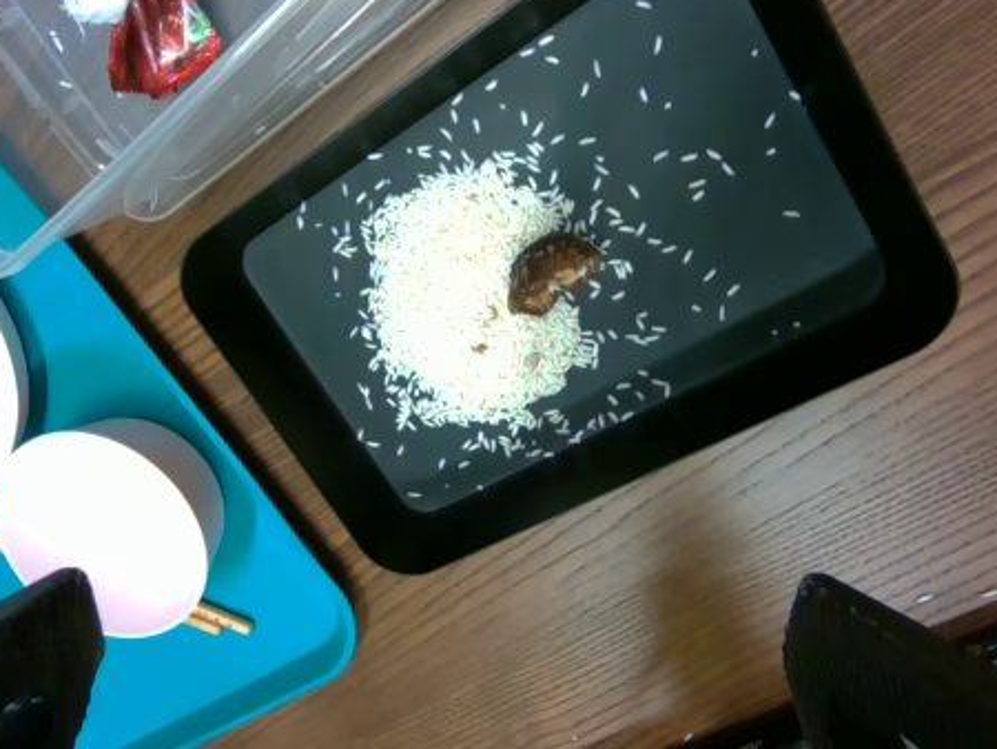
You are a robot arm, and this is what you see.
The horizontal offset in the image from the tool tip to the black tray at (840, 271) is 166 millimeters to the right.
The remaining forward travel before the fingers are even with the black tray at (840, 271) is 213 millimeters.
